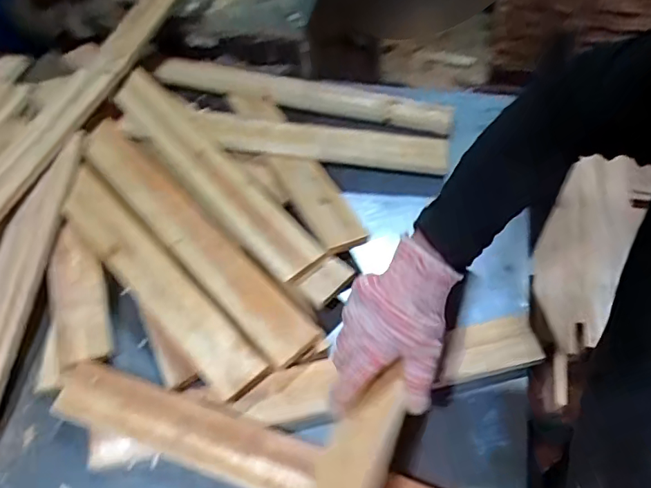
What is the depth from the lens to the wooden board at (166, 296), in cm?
63.7
